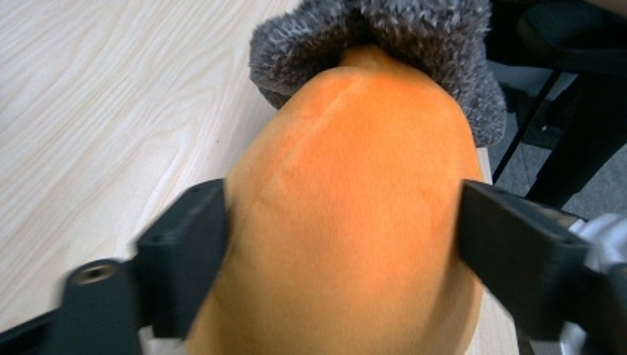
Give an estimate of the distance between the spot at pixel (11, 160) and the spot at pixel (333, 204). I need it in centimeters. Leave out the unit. 24.3
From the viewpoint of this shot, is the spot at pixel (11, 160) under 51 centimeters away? yes
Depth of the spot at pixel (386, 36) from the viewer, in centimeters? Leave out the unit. 11.2
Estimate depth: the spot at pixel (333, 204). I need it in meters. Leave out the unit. 0.083
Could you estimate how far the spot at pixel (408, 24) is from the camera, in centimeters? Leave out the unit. 11.5
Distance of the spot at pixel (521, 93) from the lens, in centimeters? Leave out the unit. 137.4
